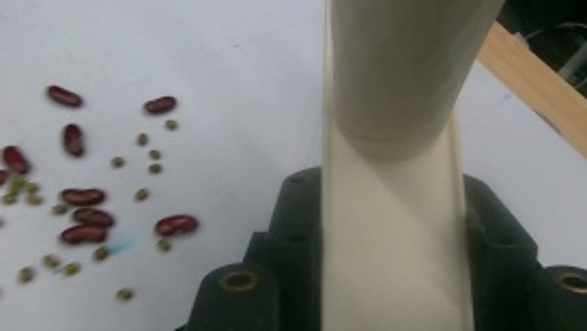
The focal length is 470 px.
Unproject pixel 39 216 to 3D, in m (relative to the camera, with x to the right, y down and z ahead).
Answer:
(-0.100, 0.021, 0.196)

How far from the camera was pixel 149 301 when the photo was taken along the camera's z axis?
0.18 meters

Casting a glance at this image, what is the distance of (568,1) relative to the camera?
143.3 centimetres

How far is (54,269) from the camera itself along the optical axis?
0.607 ft

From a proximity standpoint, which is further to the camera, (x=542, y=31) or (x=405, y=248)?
(x=542, y=31)

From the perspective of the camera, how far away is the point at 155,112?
23.9cm

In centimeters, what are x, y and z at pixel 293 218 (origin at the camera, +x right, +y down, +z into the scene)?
(0.0, 1.0, 8.9)

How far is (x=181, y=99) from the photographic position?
0.813ft

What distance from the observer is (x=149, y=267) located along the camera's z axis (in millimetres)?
193

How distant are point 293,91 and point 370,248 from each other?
194 millimetres

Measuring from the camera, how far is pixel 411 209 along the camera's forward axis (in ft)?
0.29

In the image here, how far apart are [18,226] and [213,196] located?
0.249 ft

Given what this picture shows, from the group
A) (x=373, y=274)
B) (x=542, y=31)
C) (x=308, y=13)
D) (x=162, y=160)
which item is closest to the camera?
(x=373, y=274)

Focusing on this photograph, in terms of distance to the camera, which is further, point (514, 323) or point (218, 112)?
point (218, 112)

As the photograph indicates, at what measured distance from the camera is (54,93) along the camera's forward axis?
229 mm

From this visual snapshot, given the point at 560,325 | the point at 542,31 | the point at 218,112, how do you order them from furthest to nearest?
the point at 542,31 > the point at 218,112 > the point at 560,325

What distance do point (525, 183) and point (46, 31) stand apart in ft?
0.91

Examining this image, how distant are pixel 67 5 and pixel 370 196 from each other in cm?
24.0

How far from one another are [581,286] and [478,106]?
255 millimetres

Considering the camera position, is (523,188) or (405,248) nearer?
(405,248)

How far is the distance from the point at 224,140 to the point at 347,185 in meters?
0.15

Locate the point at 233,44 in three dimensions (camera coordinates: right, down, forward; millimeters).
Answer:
(-34, -70, 280)

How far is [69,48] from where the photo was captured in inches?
9.85
